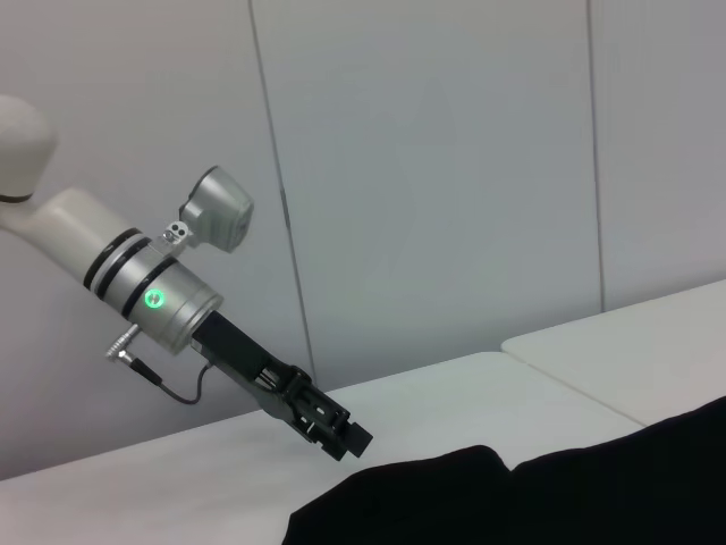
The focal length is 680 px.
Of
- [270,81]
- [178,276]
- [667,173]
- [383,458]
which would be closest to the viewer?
[178,276]

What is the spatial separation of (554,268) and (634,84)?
0.251 meters

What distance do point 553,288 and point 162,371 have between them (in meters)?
0.508

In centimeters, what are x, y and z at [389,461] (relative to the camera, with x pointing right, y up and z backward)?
(1.7, -16.5, -60.7)

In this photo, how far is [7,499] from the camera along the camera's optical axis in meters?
0.648

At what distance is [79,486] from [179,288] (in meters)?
0.278

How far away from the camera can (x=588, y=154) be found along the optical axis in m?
0.882

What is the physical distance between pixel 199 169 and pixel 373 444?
362 mm

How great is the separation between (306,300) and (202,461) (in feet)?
0.799

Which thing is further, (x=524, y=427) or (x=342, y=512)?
(x=524, y=427)

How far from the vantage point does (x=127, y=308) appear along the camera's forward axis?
49.5cm

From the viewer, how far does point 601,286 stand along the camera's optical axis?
3.077ft

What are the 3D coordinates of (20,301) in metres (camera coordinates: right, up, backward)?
(-0.377, -0.029, -0.750)

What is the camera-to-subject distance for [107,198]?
2.480 feet

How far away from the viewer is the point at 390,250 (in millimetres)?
849

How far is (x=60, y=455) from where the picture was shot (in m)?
0.793

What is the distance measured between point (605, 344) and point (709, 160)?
1.060 ft

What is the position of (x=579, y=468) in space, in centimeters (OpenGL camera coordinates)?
(16.4, -15.2, -54.3)

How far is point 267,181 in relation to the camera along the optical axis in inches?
31.19

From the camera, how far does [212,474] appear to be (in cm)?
63.8

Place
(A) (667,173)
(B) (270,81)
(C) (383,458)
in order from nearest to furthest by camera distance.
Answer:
(C) (383,458) → (B) (270,81) → (A) (667,173)

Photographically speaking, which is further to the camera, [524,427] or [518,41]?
[518,41]

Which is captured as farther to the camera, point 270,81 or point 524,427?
point 270,81
